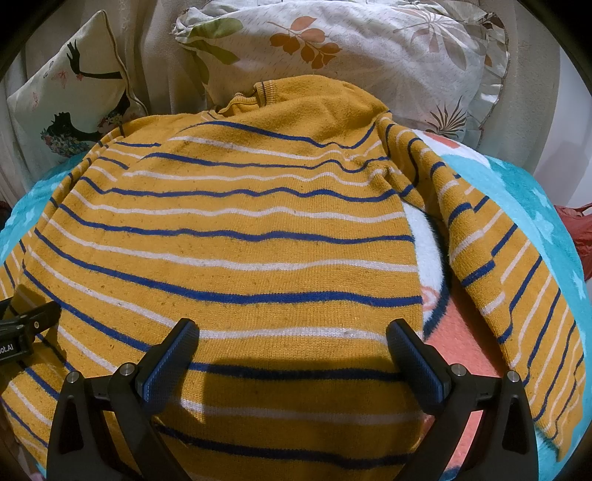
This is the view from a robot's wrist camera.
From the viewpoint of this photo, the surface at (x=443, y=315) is eleven centimetres away.
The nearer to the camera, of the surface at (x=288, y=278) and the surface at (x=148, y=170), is the surface at (x=288, y=278).
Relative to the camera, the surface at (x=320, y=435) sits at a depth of eight centimetres.
